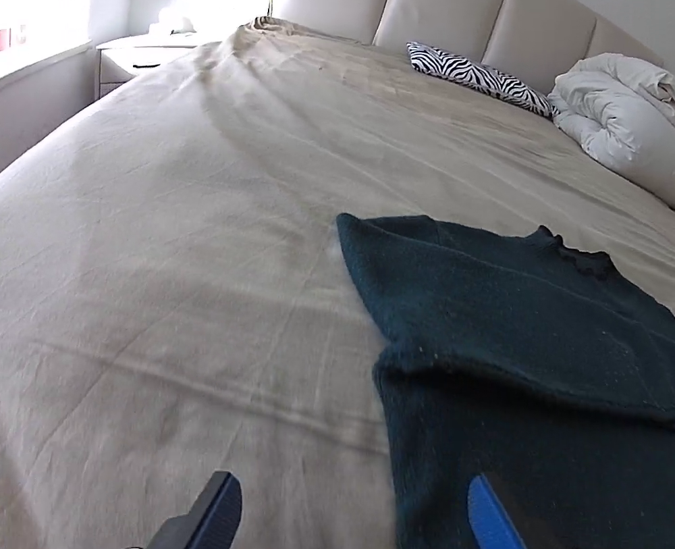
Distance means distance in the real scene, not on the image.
The segment joining point 536,250 and point 420,57 has a length of one thousand three hundred fourteen millimetres.
Of the pair point 561,483 and point 655,286, the one farther out is point 655,286.
In the depth comparison of point 405,176 and point 106,383, the closer one is point 106,383.
The distance from the camera to point 289,99 comes out to five hundred ninety-three millimetres.
